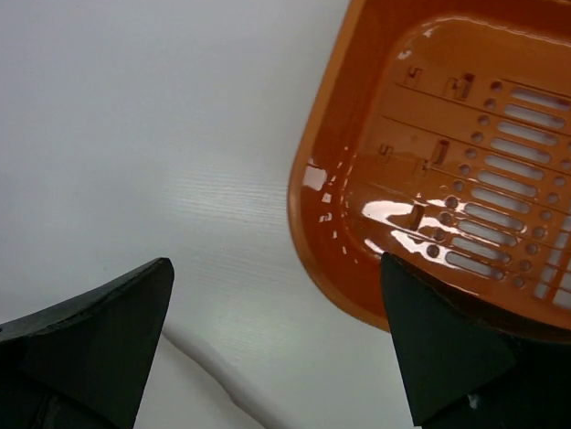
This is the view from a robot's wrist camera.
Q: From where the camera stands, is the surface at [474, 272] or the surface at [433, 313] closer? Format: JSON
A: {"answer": "surface at [433, 313]"}
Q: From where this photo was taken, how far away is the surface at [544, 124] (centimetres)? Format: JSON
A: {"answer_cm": 31.9}
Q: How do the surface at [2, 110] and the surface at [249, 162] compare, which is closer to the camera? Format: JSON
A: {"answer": "surface at [249, 162]"}
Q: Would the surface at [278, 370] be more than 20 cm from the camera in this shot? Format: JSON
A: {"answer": true}
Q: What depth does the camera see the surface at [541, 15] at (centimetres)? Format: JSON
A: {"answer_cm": 30.8}
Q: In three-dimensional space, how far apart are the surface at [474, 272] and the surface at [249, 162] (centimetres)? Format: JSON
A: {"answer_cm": 24.4}
